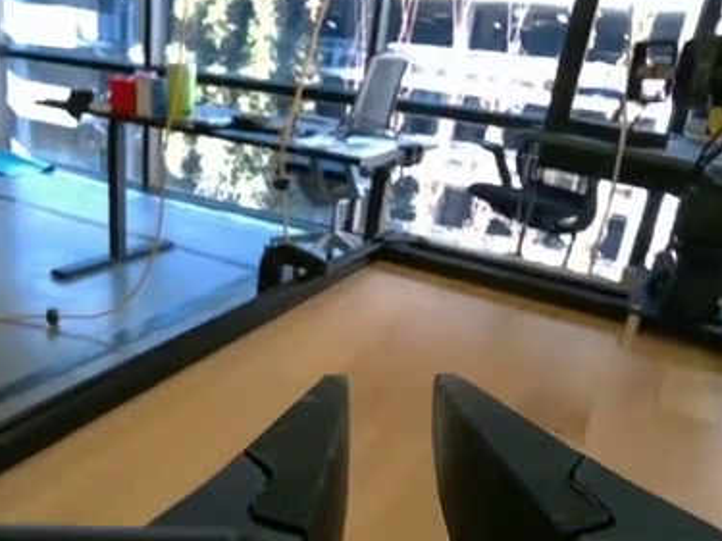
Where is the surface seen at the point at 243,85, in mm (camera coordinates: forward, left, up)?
(3623, 689, 1073)

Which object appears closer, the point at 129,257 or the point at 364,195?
the point at 364,195

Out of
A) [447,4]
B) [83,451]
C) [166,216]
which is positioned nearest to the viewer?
[83,451]

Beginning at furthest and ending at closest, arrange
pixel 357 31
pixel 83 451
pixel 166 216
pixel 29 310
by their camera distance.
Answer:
pixel 166 216 → pixel 357 31 → pixel 29 310 → pixel 83 451

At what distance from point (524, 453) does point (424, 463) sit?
1.149 ft

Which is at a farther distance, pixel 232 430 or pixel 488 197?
pixel 488 197

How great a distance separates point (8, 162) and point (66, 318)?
270.4 cm

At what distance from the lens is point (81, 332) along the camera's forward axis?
2257 mm

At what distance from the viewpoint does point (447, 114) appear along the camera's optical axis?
3090 mm

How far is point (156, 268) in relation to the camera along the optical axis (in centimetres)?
299.8

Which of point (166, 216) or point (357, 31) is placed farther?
point (166, 216)

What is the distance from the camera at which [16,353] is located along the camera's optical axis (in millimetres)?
2049

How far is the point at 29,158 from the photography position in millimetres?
4372

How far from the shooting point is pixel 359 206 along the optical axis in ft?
8.06

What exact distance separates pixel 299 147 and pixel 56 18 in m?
3.10

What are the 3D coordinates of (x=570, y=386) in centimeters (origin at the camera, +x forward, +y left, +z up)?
(54.9, -18.0, -10.0)

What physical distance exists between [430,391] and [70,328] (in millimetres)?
2119

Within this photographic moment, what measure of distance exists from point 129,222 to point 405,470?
3.46 meters

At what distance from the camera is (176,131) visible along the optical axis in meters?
2.20

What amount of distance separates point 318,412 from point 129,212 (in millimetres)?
3923

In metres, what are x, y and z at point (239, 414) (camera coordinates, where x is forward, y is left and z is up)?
(0.429, 0.086, -0.101)

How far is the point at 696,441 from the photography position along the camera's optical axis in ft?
1.60

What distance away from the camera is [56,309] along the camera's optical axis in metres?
2.38
